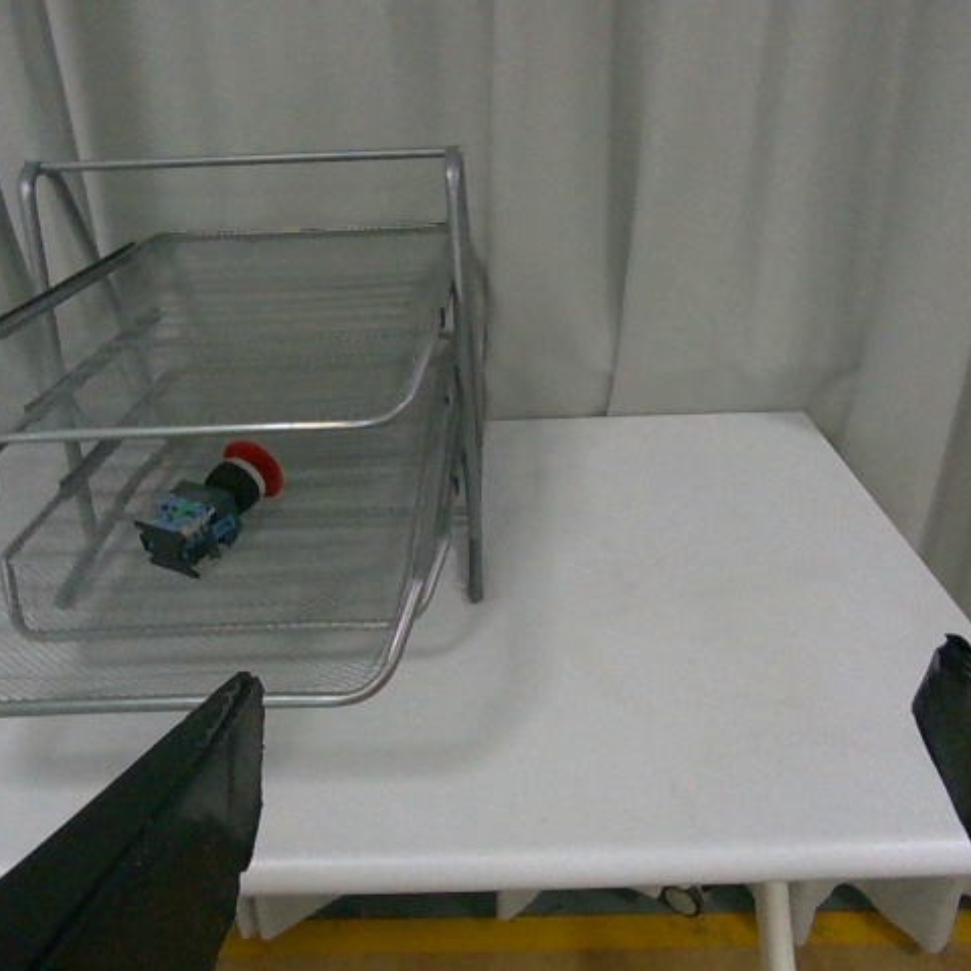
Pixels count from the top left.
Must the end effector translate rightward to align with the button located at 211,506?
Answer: no
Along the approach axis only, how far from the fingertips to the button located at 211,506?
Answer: 28 cm
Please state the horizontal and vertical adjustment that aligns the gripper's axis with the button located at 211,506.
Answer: 16 cm to the left / 15 cm down
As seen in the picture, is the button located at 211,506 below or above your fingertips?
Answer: above
